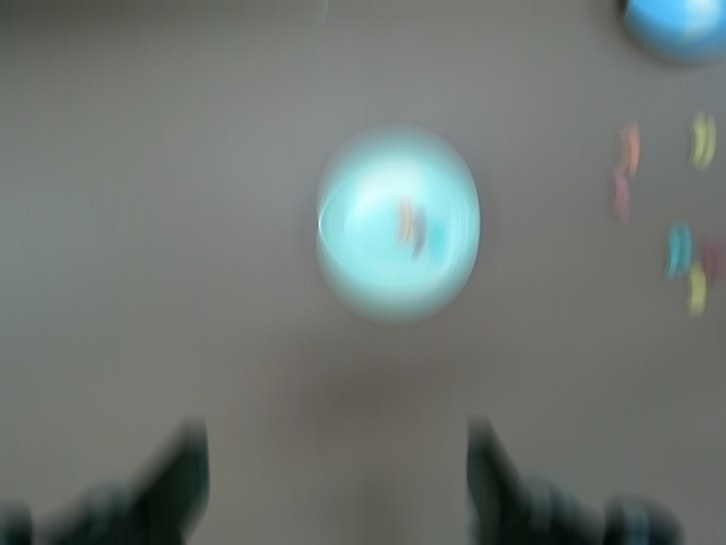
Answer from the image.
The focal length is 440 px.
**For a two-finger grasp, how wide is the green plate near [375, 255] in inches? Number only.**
7.8

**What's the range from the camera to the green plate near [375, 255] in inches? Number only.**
22.0

